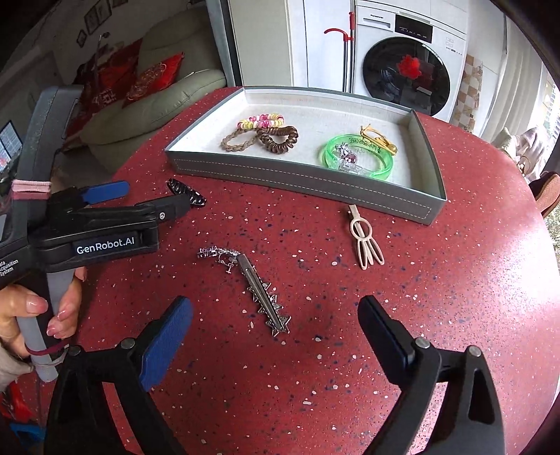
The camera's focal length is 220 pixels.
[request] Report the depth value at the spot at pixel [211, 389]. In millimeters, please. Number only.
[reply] 114
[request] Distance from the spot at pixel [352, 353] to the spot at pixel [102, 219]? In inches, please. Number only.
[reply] 6.8
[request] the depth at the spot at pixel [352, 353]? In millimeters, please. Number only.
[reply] 120
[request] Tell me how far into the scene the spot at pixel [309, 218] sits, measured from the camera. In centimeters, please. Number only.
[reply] 18.2
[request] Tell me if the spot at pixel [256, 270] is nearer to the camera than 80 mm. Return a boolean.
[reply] false
